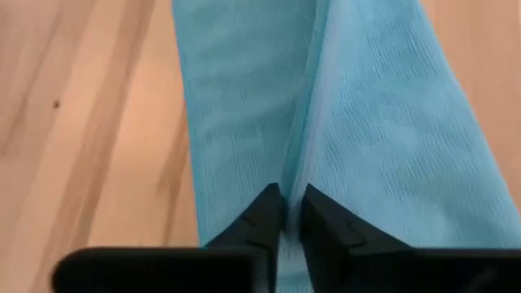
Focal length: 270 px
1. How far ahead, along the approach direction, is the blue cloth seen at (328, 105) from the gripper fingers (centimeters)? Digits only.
4.6
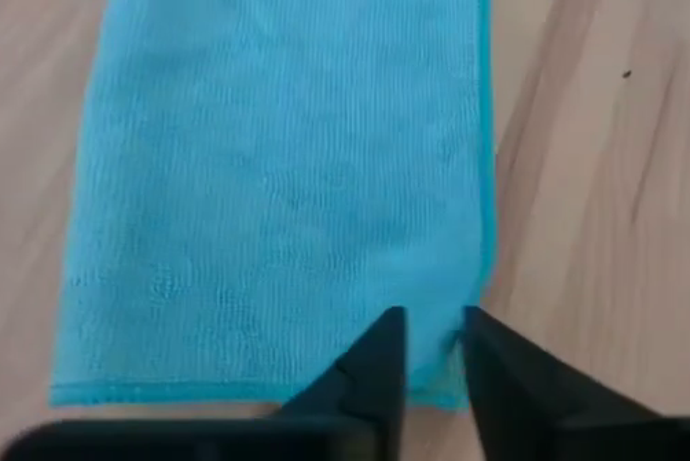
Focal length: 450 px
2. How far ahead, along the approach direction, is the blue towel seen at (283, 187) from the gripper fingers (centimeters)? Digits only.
6.2
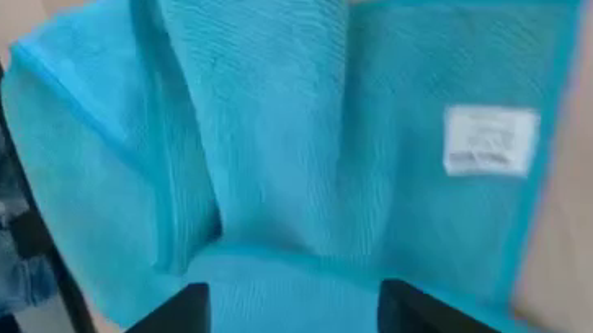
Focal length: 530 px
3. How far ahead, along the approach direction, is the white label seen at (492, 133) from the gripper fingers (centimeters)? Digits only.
7.6
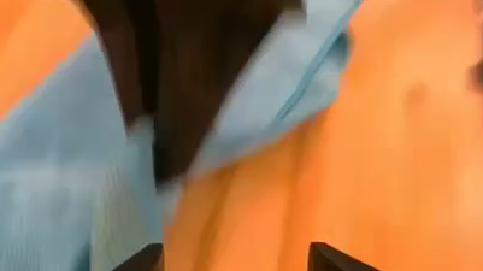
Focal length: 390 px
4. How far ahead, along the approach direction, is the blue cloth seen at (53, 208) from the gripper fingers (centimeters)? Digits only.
8.4
